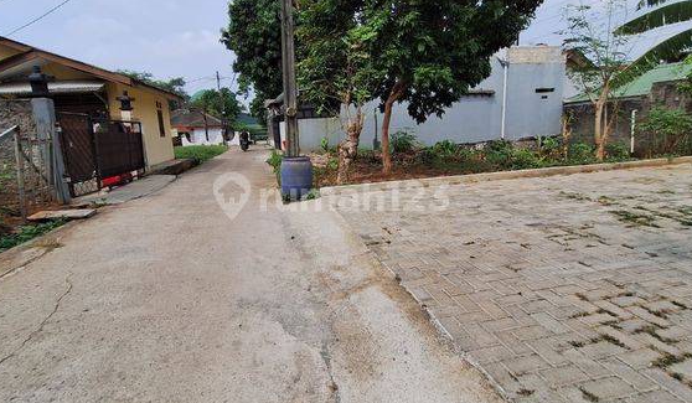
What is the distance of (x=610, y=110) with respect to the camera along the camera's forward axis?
607 inches

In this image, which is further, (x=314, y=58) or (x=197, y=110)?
(x=197, y=110)

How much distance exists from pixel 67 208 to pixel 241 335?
5.93 meters

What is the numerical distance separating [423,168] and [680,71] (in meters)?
10.5

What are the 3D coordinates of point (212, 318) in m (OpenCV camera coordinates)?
(-1.08, 0.94, 3.08)

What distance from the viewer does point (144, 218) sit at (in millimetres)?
6429

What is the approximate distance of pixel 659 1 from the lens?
35.4ft

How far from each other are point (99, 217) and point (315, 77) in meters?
5.25

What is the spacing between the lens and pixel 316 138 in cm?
1746

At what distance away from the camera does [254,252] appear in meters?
4.74

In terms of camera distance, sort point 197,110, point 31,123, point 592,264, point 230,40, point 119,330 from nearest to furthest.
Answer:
point 119,330
point 592,264
point 31,123
point 230,40
point 197,110

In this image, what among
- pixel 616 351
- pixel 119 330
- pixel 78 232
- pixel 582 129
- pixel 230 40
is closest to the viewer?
pixel 616 351

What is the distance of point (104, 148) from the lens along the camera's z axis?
8.93m

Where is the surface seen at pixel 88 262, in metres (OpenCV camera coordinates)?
(-3.03, 0.71, 4.41)

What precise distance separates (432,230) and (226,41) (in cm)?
1982

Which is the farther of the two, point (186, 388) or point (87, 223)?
point (87, 223)

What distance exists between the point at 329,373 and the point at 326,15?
8.23 meters

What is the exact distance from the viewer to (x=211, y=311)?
10.5 feet

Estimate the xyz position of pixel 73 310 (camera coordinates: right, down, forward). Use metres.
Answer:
(-2.34, 0.93, 3.23)

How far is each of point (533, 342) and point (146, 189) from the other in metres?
9.18

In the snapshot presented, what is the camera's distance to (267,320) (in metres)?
3.06

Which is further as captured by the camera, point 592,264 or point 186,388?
point 592,264

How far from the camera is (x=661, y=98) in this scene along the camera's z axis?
532 inches
